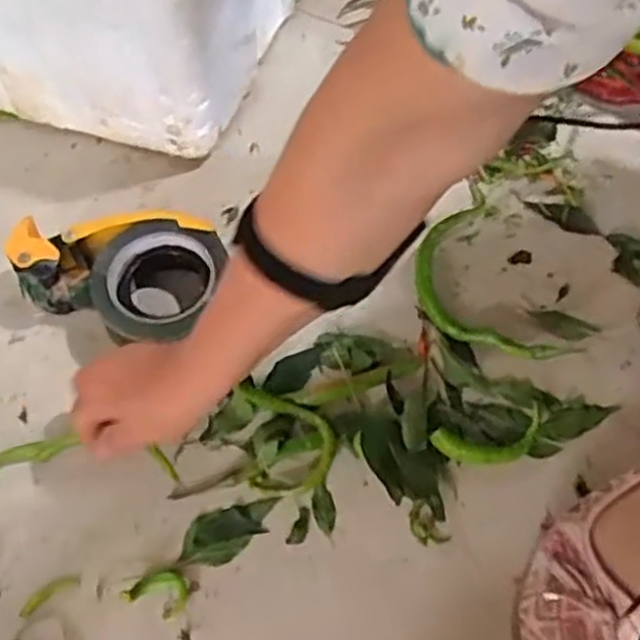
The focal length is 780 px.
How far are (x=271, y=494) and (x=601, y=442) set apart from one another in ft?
0.781

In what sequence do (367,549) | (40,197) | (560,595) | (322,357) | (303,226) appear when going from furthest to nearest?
1. (40,197)
2. (322,357)
3. (367,549)
4. (560,595)
5. (303,226)

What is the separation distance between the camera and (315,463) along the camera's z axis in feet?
1.869

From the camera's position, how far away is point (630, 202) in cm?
68.9

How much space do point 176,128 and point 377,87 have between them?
0.388 metres

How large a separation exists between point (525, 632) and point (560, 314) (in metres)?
0.247

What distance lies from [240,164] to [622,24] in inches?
20.02

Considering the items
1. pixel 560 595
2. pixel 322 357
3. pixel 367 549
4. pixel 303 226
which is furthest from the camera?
pixel 322 357

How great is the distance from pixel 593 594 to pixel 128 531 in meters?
0.299

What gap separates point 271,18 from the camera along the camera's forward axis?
2.524ft

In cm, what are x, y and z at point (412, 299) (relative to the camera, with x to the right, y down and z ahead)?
(7.5, -1.9, 64.6)

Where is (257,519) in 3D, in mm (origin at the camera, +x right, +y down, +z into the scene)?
(-44, 136, 557)

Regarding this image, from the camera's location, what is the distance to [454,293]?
649 millimetres

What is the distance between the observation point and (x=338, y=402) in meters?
0.602

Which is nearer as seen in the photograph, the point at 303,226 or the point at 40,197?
the point at 303,226

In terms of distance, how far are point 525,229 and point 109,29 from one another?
386 millimetres

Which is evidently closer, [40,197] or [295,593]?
[295,593]

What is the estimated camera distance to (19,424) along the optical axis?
0.587m

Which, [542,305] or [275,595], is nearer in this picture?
[275,595]

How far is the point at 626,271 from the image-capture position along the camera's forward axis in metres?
0.658

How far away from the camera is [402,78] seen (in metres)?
0.320

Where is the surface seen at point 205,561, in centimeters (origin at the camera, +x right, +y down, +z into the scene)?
(-7.8, 16.1, 54.2)

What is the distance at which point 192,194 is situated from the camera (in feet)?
2.296
